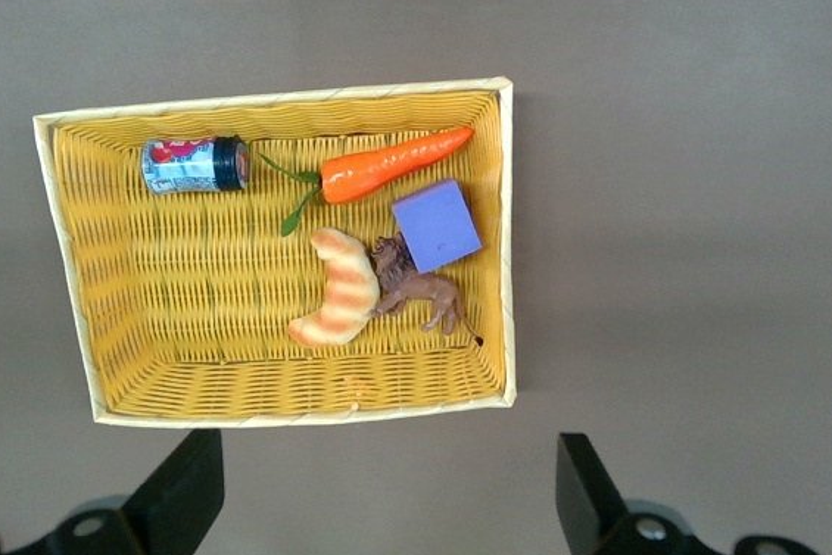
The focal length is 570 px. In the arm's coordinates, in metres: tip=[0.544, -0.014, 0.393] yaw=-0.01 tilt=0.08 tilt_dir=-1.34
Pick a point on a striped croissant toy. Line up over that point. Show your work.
Striped croissant toy: at (352, 290)
Going straight down, the gripper lands at: (410, 234)
Error right in the image ≈ -0.052 m
Error up in the image ≈ -0.055 m
Image right, in the arm's axes = (cos(yaw), sin(yaw)) = (cos(-0.01), sin(-0.01)) = (1.000, -0.010)
Image up, in the arm's axes = (-sin(yaw), cos(yaw)) = (0.010, 1.000)
Move = error right · image right + error up · image up = -0.052 · (1.000, -0.010) + (-0.055) · (0.010, 1.000) = (-0.053, -0.054) m
Goal = tip + move = (0.544, -0.014) + (-0.053, -0.054) = (0.491, -0.068) m
Distance to move = √((-0.053)² + (-0.054)²) = 0.076 m
Lined up already (within 0.02 m)? 0.076 ≥ 0.02, so no
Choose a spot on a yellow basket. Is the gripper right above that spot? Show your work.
Yellow basket: at (186, 283)
Going straight down, the gripper lands at: (410, 234)
Error right in the image ≈ -0.218 m
Error up in the image ≈ -0.055 m
Image right, in the arm's axes = (cos(yaw), sin(yaw)) = (cos(-0.01), sin(-0.01)) = (1.000, -0.010)
Image up, in the arm's axes = (-sin(yaw), cos(yaw)) = (0.010, 1.000)
Move = error right · image right + error up · image up = -0.218 · (1.000, -0.010) + (-0.055) · (0.010, 1.000) = (-0.219, -0.053) m
Goal = tip + move = (0.544, -0.014) + (-0.219, -0.053) = (0.325, -0.067) m
Distance to move = √((-0.219)² + (-0.053)²) = 0.225 m
Lined up (within 0.02 m)? 0.225 ≥ 0.02, so no
